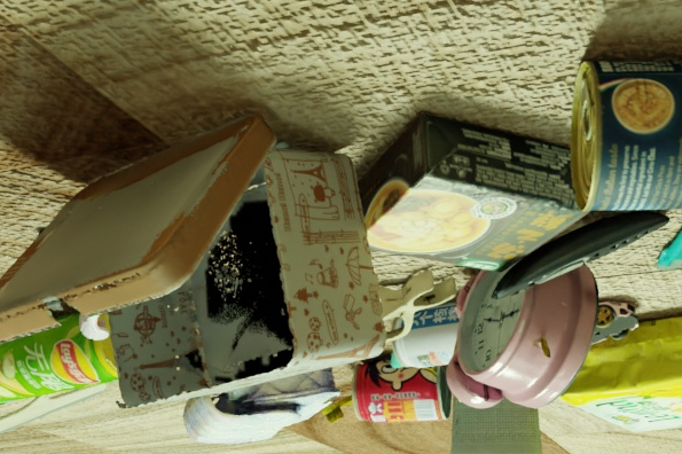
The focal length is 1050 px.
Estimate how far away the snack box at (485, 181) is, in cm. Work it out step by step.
Edges: (363, 175), (584, 215)
Physical span ≈ 13.9 cm
Span in the image = √((584 - 363)² + (215 - 175)²) = 225 px
Distance = focal length · physical span / span in the image = 1050 · 13.9 / 225 = 64.9 cm
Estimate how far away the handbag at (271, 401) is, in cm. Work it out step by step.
Edges: (186, 428), (340, 394)
Physical span ≈ 16.1 cm
Span in the image = √((340 - 186)² + (428 - 394)²) = 158 px
Distance = focal length · physical span / span in the image = 1050 · 16.1 / 158 = 107.0 cm
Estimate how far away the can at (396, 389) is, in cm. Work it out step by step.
Edges: (353, 389), (448, 389)
Physical span ≈ 9.9 cm
Span in the image = 448 - 353 = 95 px
Distance = focal length · physical span / span in the image = 1050 · 9.9 / 95 = 109.4 cm
